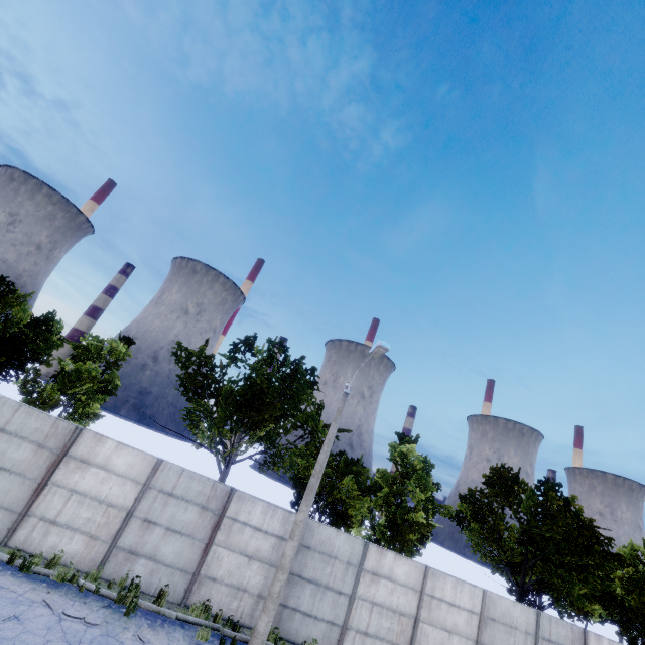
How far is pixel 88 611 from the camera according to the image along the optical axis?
28.5ft

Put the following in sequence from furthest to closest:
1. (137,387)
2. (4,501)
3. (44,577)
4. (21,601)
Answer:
(137,387), (4,501), (44,577), (21,601)

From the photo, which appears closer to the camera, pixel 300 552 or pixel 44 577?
pixel 44 577

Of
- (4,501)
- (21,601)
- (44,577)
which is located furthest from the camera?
(4,501)

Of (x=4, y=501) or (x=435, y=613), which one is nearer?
(x=4, y=501)

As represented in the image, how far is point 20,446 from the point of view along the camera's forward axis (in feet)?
34.9

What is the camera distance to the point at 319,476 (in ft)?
38.9

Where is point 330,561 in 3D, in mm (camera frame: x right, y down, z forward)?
(290, 9190, 12383)

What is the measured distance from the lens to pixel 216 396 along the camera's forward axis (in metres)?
18.7

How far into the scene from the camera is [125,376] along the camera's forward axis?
74062 millimetres

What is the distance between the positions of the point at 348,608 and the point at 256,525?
4.63 m

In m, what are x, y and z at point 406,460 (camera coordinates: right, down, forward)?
(4.44, 7.25, 17.00)

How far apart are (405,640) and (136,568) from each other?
405 inches

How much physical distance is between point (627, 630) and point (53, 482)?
33.9 m

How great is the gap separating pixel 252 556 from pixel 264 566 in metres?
0.58

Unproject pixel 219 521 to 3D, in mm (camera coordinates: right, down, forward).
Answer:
(-3741, 7209, 11680)

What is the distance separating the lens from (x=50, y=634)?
24.4ft

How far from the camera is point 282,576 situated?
34.5ft

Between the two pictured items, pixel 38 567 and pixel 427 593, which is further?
pixel 427 593

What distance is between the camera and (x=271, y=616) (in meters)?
10.1

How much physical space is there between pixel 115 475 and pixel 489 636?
16128 millimetres

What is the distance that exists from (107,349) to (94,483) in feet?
28.4

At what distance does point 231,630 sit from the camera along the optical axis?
1038cm
